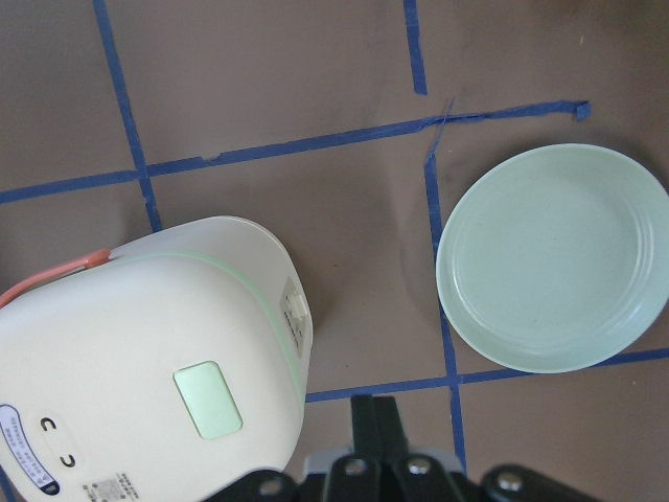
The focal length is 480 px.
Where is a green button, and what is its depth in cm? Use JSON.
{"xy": [201, 382], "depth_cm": 26.0}
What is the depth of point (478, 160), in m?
0.403
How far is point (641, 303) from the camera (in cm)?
41.4
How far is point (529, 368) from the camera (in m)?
0.430
